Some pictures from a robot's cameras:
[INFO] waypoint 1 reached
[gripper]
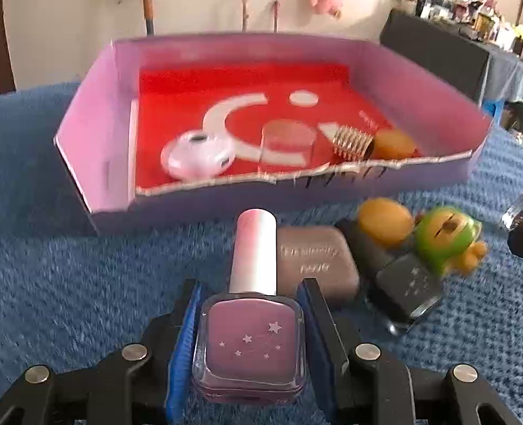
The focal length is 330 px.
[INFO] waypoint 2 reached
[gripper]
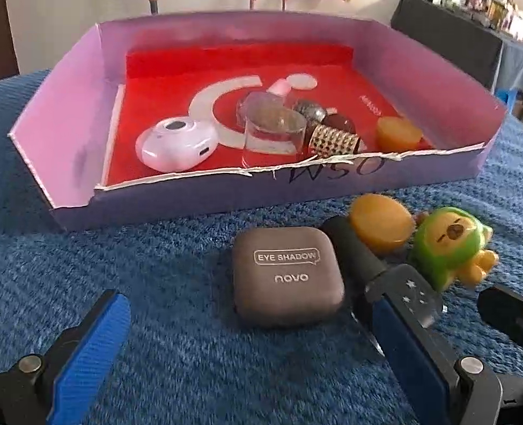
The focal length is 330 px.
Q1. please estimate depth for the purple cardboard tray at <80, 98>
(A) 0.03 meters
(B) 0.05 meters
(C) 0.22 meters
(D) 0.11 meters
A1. C

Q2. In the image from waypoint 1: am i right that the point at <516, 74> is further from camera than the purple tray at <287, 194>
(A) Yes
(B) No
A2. A

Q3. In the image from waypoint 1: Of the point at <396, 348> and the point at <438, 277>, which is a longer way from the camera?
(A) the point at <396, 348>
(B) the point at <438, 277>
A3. B

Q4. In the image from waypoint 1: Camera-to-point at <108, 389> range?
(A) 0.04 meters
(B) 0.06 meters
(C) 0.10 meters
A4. B

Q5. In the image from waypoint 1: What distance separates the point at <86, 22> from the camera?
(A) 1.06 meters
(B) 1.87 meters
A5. A

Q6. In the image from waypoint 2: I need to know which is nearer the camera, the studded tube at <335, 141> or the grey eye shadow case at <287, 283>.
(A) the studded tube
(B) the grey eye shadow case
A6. B

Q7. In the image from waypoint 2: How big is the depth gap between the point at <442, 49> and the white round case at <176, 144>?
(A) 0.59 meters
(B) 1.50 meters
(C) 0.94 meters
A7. C

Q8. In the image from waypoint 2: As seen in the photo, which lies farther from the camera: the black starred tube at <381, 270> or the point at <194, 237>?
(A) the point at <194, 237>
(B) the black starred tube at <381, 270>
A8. A

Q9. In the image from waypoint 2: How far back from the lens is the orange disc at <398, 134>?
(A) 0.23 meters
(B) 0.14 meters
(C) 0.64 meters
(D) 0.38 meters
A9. A

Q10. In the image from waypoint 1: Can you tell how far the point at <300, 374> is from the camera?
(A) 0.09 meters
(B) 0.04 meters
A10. A

